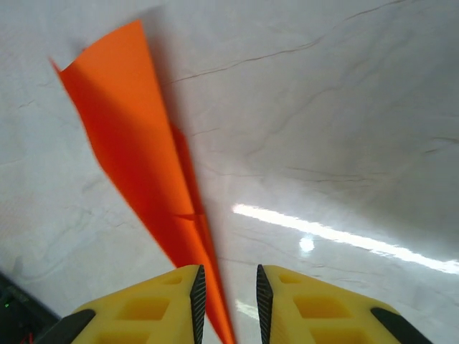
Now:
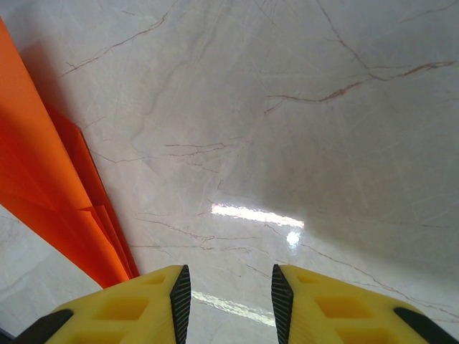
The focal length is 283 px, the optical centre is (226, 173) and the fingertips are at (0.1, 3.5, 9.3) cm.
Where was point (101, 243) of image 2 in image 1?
[195, 251]
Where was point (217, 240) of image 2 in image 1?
[328, 269]
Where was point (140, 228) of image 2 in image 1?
[236, 243]
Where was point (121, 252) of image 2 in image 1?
[213, 262]
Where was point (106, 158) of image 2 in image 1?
[210, 168]
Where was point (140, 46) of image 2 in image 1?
[281, 64]
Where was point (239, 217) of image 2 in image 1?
[363, 251]
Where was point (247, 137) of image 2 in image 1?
[393, 174]
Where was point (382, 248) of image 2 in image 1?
out of view
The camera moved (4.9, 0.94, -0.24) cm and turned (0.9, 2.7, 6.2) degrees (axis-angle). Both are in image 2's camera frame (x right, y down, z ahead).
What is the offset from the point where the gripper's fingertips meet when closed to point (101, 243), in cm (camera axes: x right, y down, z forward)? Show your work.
In image 1: (195, 251)
Lens distortion: small
Without the rotation = (195, 251) rotated by (-0.9, -2.7, -6.2) degrees = (190, 260)
Parallax in x = 190 - 101 = 89 px
Pixels from centre = 190 - 226 = -36 px
Depth = (focal length × move right - pixels from centre × move ahead) / parallax = (283 × 4.9 - (-36) × (-0.24)) / 89 = (1386.7 - 8.64) / 89 = 1378.06 / 89 = 15.5 cm
Right of the camera = (x - centre x) × depth / focal length = (101 - 226) × 15.5 / 283 = -6.8 cm
Down from the camera = (y - centre y) × depth / focal length = (243 - 173) × 15.5 / 283 = 3.8 cm
Offset = (right, down, depth) - fingertips = (-6.8, 3.8, 15.5) - (0.1, 3.5, 9.3) = (-6.9, 0.3, 6.2) cm
Between the fingers? no
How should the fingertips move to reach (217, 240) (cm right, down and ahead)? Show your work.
In image 1: (328, 269)
Lens distortion: small
Without the rotation = (328, 269) rotated by (-0.9, -2.7, -6.2) degrees = (323, 262)
Parallax in x = 323 - 217 = 106 px
Pixels from centre = 323 - 226 = 97 px
Depth = (focal length × move right - pixels from centre × move ahead) / parallax = (283 × 4.9 - 97 × (-0.24)) / 106 = (1386.7 - (-23.28)) / 106 = 1409.98 / 106 = 13.3 cm
Right of the camera = (x - centre x) × depth / focal length = (217 - 226) × 13.3 / 283 = -0.4 cm
Down from the camera = (y - centre y) × depth / focal length = (240 - 173) × 13.3 / 283 = 3.1 cm
Offset = (right, down, depth) - fingertips = (-0.4, 3.1, 13.3) - (0.1, 3.5, 9.3) = (-0.5, -0.4, 4.0) cm
Between the fingers? no
